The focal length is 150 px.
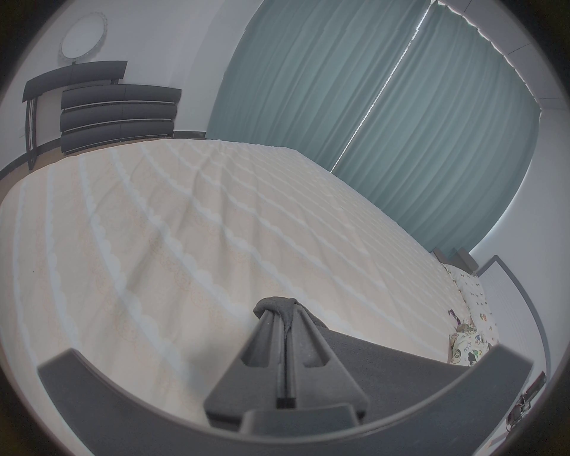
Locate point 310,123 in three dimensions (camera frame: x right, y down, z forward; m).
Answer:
(0.251, -0.958, 1.243)

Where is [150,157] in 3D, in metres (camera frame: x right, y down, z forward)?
(-0.307, -0.163, 0.268)

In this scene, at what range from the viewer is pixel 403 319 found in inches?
9.80

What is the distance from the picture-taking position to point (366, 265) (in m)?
0.332

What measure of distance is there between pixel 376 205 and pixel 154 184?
5.016 feet

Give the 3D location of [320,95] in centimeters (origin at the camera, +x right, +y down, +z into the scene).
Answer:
(32.9, -118.3, 108.6)

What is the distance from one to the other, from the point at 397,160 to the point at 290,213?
129.5cm

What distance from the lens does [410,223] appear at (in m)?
1.203

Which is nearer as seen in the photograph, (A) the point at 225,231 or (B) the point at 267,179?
(A) the point at 225,231

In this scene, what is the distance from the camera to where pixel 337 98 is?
1.041m

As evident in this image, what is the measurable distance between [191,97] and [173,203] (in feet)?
6.134

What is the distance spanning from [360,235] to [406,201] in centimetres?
114.4

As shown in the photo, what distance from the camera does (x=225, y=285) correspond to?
16.4cm

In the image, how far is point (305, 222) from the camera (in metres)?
0.349

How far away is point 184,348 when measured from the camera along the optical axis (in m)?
0.100

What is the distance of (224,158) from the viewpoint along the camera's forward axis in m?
0.425

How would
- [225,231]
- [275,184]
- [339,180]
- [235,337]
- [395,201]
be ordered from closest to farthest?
[235,337] → [225,231] → [275,184] → [339,180] → [395,201]

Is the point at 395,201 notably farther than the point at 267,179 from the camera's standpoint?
Yes

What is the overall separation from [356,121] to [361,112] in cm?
8.9

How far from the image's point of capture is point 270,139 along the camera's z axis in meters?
1.467

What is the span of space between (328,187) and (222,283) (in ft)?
2.073

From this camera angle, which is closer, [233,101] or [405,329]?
[405,329]

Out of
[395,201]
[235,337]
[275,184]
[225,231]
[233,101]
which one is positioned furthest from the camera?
[233,101]
